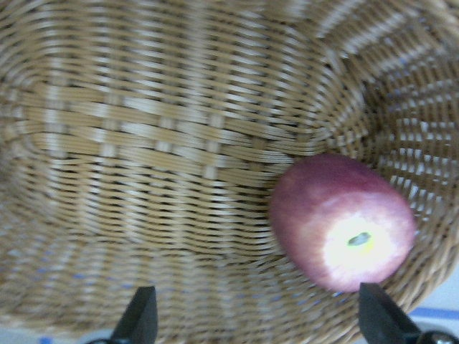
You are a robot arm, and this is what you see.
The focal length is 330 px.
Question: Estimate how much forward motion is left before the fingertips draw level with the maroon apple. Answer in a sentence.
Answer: Along the tool axis, the maroon apple sits beyond the tool tip by 15 millimeters.

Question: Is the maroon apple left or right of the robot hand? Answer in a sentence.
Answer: The side of the gripper that the maroon apple is on is the right.

